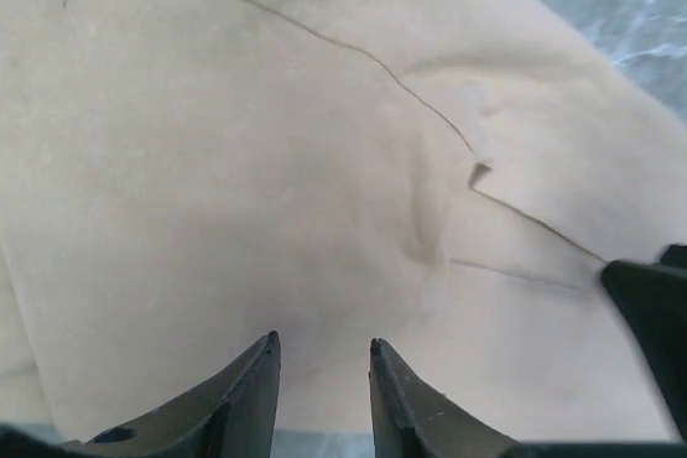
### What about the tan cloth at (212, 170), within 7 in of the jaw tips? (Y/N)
Y

